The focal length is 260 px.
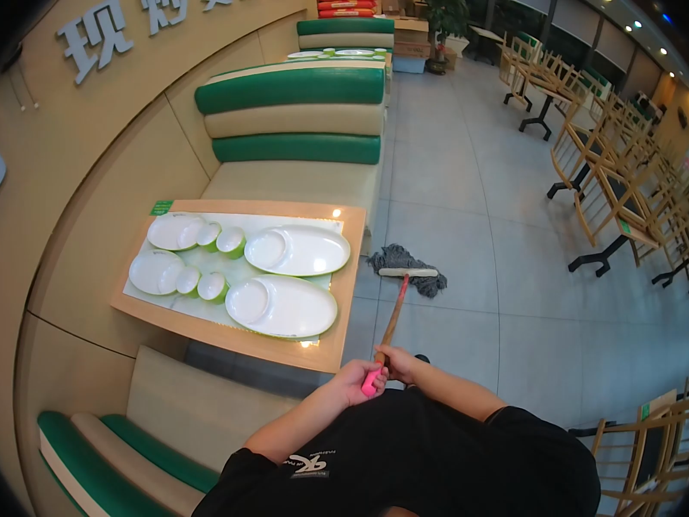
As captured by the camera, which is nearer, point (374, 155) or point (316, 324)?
point (316, 324)

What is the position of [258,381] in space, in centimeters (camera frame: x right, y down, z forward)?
(-49.3, 69.1, 132.5)

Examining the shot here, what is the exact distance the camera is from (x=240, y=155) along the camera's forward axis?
56.88 inches

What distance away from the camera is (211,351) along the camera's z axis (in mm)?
1259

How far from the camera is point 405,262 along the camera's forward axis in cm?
155.8

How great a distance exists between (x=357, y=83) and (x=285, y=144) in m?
0.552

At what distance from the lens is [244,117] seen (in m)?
1.214

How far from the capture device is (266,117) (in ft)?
3.993

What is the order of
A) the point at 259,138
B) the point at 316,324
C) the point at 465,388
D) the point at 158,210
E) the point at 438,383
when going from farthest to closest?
the point at 259,138 → the point at 158,210 → the point at 316,324 → the point at 438,383 → the point at 465,388

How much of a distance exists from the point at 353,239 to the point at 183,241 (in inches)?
25.82

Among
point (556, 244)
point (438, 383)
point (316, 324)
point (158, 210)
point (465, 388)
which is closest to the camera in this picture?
point (465, 388)

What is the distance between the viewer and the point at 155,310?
78.4 centimetres

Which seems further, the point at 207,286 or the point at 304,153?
the point at 304,153

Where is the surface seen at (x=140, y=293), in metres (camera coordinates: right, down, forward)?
(-0.805, 0.127, 0.802)

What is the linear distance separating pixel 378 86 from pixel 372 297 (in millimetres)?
1137

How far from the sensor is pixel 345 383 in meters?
0.437

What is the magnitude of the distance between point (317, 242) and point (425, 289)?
2.876 ft

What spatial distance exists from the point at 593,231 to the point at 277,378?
2080mm

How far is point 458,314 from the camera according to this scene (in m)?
1.424

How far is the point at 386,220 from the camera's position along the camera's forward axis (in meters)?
1.754

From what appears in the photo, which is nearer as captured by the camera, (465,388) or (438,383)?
(465,388)

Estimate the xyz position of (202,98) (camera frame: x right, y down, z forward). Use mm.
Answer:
(-811, -917, 1135)

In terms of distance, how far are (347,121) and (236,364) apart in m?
1.398
